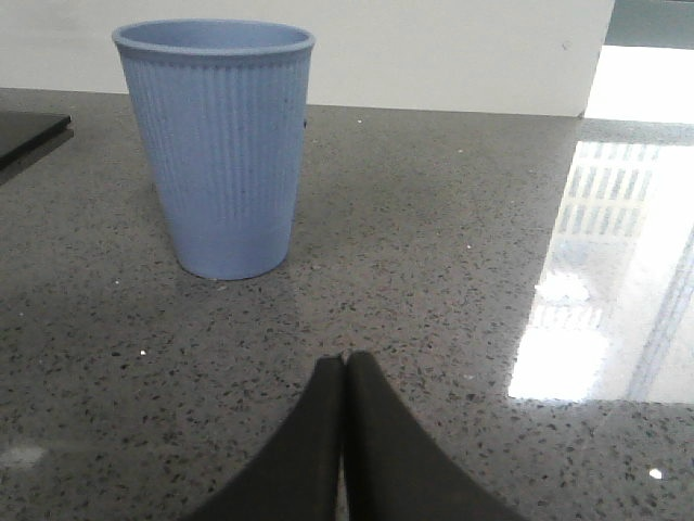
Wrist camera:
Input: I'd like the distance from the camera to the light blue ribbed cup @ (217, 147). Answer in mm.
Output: About 214 millimeters from the camera.
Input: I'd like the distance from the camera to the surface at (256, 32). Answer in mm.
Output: About 261 millimeters from the camera.
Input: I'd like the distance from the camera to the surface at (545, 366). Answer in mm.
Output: About 215 millimeters from the camera.
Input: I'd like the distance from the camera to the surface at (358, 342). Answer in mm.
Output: About 221 millimeters from the camera.
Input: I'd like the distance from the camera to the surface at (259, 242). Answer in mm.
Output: About 249 millimeters from the camera.
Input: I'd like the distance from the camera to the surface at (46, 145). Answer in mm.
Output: About 403 millimeters from the camera.
